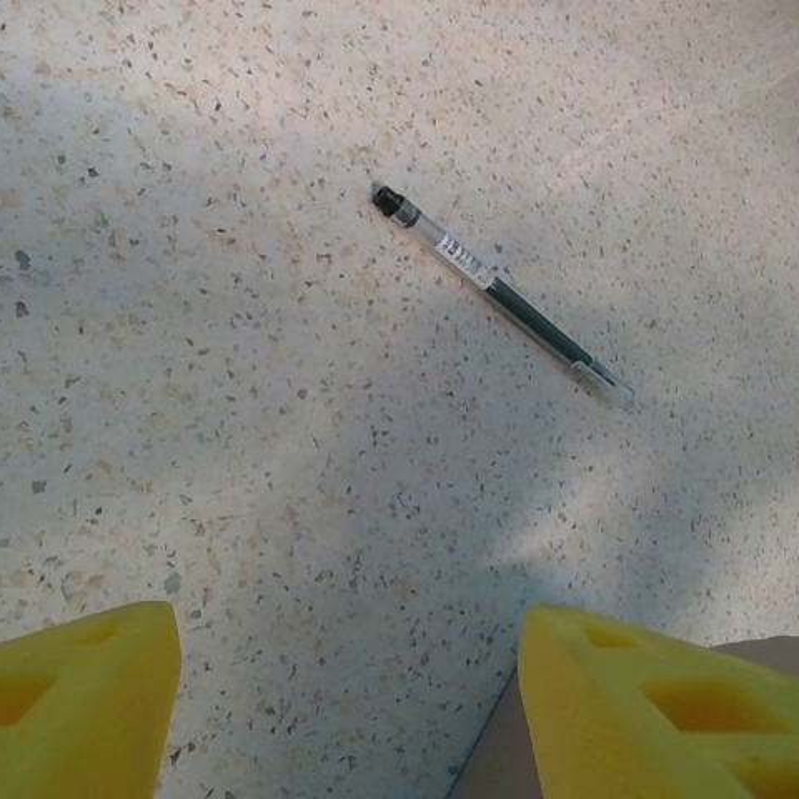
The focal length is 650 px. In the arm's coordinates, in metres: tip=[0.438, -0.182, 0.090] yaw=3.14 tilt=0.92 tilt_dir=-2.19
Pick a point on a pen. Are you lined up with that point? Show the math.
Pen: pixel (390, 200)
Spot straight below the gripper: (155, 602)
Error right in the image ≈ 0.065 m
Error up in the image ≈ 0.123 m
Image right, in the arm's axes = (cos(yaw), sin(yaw)) = (cos(3.14), sin(3.14)) = (-1.000, 0.002)
Image up, in the arm's axes = (-sin(yaw), cos(yaw)) = (-0.002, -1.000)
Move = error right · image right + error up · image up = 0.065 · (-1.000, 0.002) + 0.123 · (-0.002, -1.000) = (-0.065, -0.123) m
New position = tip + move = (0.438, -0.182) + (-0.065, -0.123) = (0.373, -0.305) m
Distance to move = √((-0.065)² + (-0.123)²) = 0.139 m
Lined up (within 0.02 m)? 0.139 ≥ 0.02, so no
